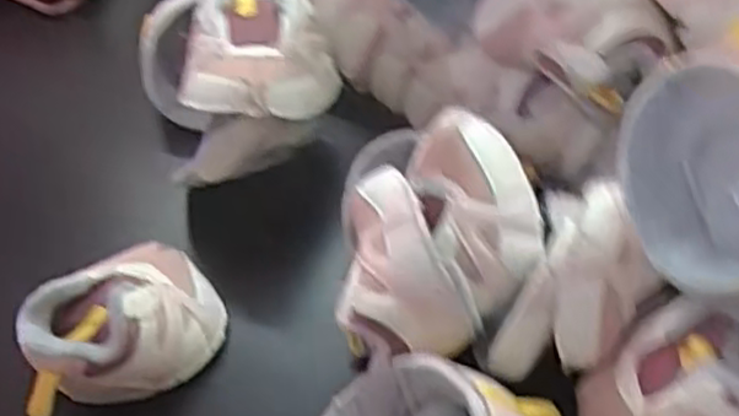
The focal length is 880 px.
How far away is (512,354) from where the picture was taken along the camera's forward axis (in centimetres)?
44.2

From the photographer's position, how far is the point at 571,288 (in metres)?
0.426

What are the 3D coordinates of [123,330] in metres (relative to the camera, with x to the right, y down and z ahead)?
(-0.125, 0.063, 0.452)

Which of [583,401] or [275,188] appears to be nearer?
[583,401]

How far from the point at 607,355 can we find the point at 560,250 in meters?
0.063

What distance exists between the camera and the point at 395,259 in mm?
446

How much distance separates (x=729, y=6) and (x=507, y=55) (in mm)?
146

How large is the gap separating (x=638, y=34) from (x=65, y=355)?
0.336m

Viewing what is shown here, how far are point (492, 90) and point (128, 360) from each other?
0.279 metres

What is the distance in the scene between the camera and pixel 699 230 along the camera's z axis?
41.9 cm

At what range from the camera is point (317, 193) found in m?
0.597

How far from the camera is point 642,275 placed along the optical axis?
43.5 centimetres

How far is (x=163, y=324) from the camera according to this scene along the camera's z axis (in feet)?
1.566

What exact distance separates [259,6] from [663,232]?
30.0 cm

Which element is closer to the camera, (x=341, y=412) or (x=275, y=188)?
(x=341, y=412)

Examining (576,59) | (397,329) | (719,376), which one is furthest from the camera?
(576,59)

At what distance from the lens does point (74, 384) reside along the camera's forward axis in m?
0.467

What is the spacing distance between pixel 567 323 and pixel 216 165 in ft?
0.802

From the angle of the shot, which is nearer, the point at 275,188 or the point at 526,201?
the point at 526,201

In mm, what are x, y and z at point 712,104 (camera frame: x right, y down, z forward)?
(158, -48, 400)

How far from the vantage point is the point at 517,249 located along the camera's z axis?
1.448ft

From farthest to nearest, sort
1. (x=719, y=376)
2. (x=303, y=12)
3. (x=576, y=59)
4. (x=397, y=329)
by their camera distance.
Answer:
(x=303, y=12)
(x=576, y=59)
(x=397, y=329)
(x=719, y=376)

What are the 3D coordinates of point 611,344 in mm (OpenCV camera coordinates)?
(125, 70, 445)
